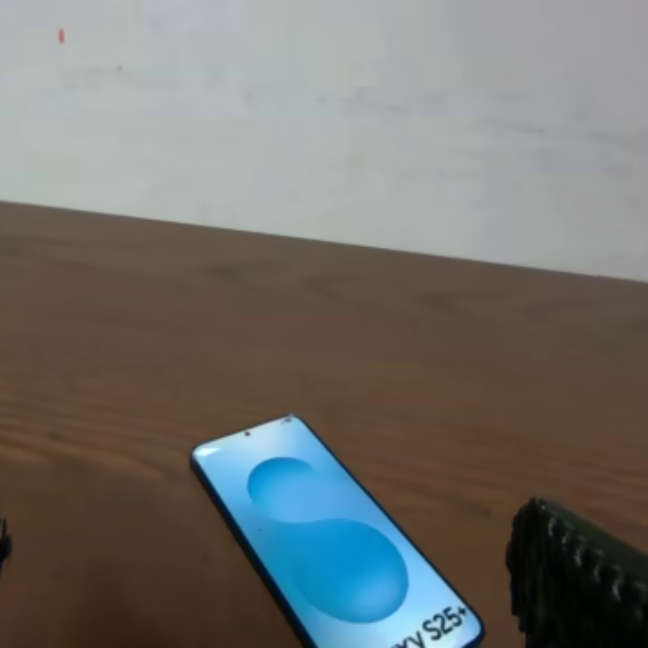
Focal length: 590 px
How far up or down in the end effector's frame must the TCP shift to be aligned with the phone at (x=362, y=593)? Down by 154 mm
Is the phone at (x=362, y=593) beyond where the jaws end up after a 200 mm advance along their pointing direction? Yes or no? No
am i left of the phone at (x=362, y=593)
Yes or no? Yes
